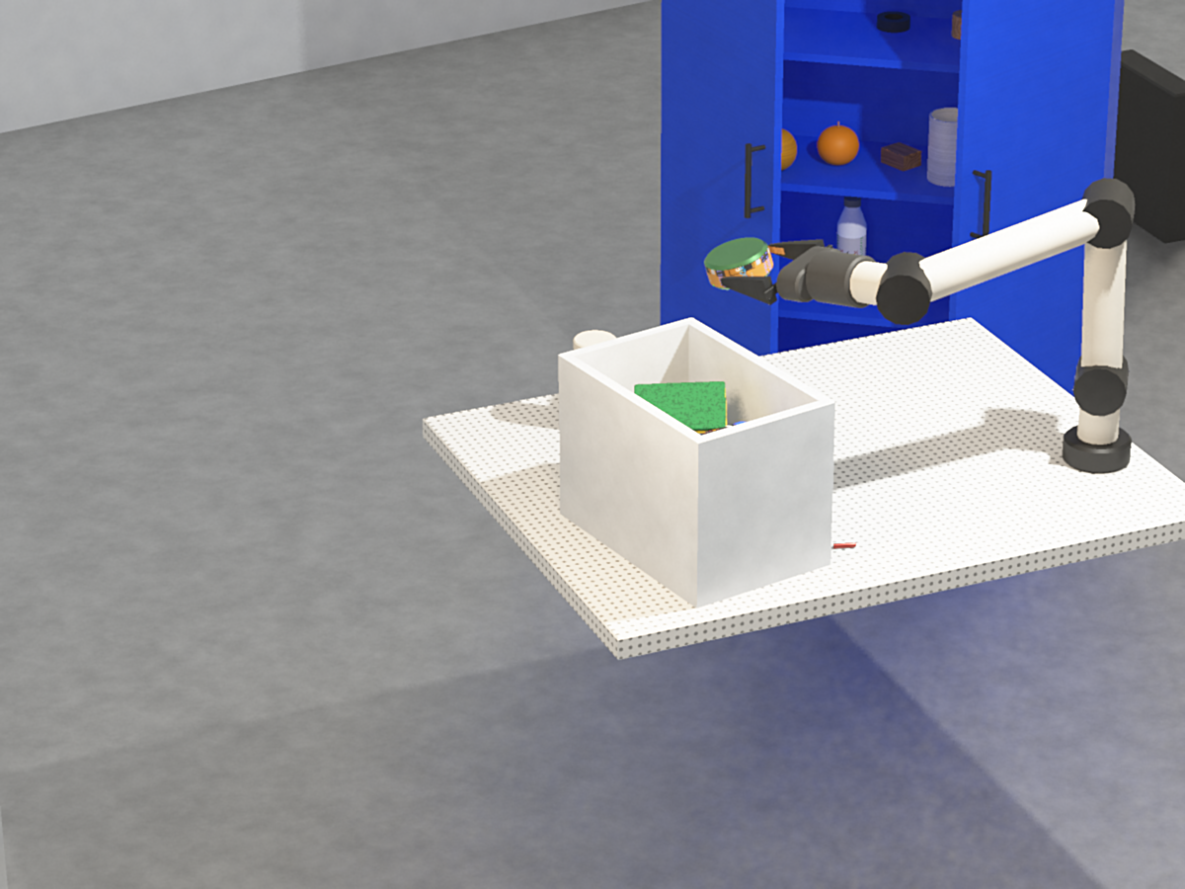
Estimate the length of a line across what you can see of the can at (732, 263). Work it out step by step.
Actual span ~ 8.3 cm
Opposite edges: (707, 273), (768, 250)
Span in pixels = sqrt((768 - 707)**2 + (273 - 250)**2) = 65 px
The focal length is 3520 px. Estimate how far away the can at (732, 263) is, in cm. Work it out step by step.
Distance = focal length * actual span / span in pixels = 3520 * 8.3 / 65 = 449.5 cm
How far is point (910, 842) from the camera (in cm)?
499.9
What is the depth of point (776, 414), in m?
4.175
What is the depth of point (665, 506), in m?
4.205
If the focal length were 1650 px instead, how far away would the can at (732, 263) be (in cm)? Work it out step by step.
Distance = focal length * actual span / span in pixels = 1650 * 8.3 / 65 = 210.7 cm
